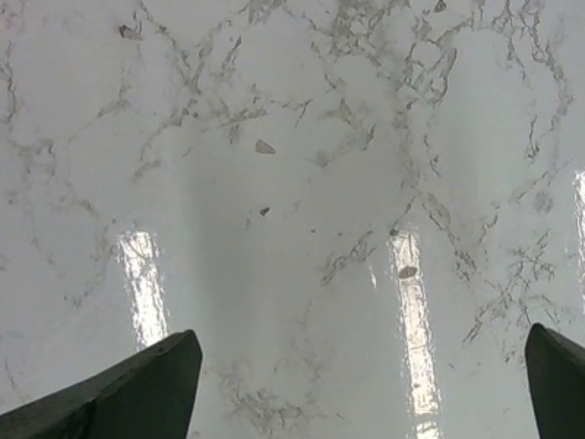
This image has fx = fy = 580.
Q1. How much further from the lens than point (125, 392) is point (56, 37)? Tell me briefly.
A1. The camera's distance to point (56, 37) is greater than its distance to point (125, 392) by 19.7 cm.

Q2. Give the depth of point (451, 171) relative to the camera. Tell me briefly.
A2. Along the camera's viewing axis, point (451, 171) is 32.2 cm out.

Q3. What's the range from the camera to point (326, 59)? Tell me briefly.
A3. Seen from the camera, point (326, 59) lies at a depth of 31.6 cm.

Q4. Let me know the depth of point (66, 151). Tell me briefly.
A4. The z-distance from the camera to point (66, 151) is 30.3 cm.

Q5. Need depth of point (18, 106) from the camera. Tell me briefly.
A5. From where the picture was taken, point (18, 106) is about 30.1 cm away.

